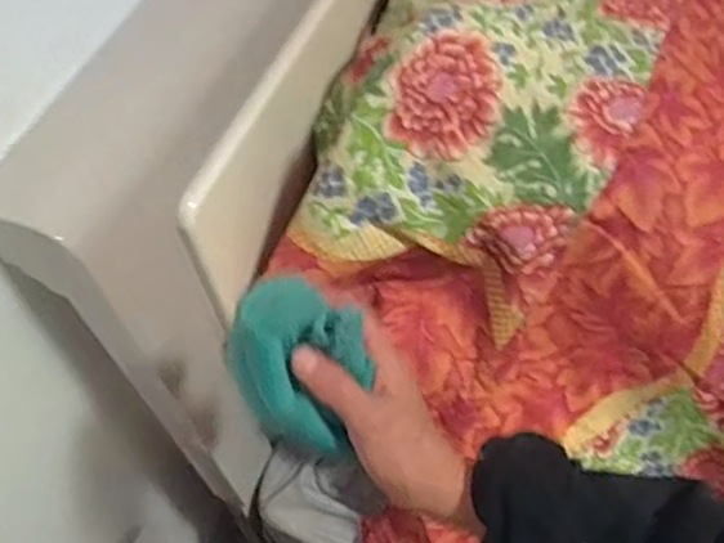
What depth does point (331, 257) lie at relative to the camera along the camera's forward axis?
702 mm

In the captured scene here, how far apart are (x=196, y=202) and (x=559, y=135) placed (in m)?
0.342

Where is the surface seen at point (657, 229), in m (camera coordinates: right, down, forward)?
(0.282, -0.040, 0.684)

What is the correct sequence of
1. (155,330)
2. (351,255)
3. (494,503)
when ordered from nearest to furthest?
(494,503), (155,330), (351,255)

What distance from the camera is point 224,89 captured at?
2.172 feet

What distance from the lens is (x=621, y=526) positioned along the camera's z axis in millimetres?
403

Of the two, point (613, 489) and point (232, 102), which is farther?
point (232, 102)

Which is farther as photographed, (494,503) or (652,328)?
(652,328)

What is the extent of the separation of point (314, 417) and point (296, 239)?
0.293 meters

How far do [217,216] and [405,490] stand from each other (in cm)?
39.8

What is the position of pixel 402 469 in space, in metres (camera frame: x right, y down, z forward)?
(0.024, 0.115, 0.418)

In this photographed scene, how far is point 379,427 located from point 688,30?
593 millimetres

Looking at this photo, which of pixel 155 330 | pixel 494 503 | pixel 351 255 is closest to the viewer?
pixel 494 503

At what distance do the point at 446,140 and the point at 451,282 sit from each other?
0.486ft

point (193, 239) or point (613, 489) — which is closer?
point (613, 489)

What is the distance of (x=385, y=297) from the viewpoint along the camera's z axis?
759mm

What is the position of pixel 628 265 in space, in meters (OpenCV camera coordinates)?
(0.259, -0.006, 0.699)

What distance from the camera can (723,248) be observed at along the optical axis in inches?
27.56

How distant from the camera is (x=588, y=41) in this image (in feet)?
2.388

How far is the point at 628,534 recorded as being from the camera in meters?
0.401

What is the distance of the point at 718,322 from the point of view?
0.715 meters

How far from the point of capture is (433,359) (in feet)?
2.435
